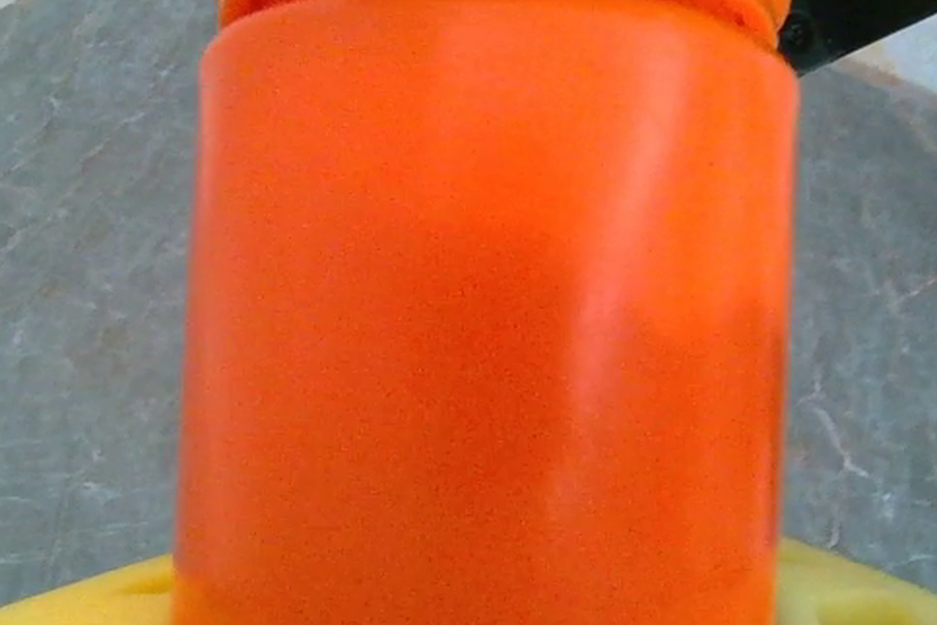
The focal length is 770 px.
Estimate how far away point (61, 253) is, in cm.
37.8
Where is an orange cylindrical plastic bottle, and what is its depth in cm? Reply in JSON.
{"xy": [485, 356], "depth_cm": 5.1}
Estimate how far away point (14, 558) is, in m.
0.291
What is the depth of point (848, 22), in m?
0.106
